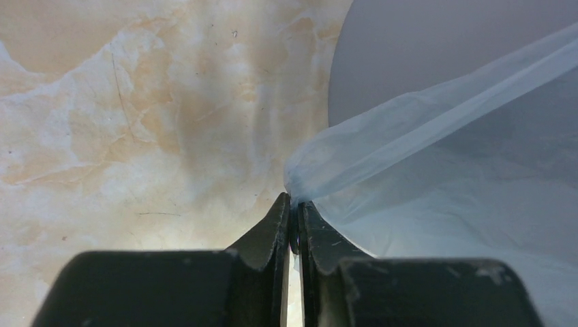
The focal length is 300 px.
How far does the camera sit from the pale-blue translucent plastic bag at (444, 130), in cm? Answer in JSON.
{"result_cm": 17.9}
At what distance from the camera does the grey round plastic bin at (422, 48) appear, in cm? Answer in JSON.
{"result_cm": 17.7}
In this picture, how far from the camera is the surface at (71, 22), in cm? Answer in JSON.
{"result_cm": 10.3}
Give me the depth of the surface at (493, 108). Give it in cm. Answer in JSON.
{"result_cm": 17.6}
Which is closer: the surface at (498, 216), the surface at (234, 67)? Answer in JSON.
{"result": "surface at (234, 67)"}
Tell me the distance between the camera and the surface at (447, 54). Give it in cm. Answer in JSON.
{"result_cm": 17.7}
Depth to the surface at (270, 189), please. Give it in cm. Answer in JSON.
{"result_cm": 17.1}
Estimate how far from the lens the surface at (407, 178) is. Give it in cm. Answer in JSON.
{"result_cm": 18.6}
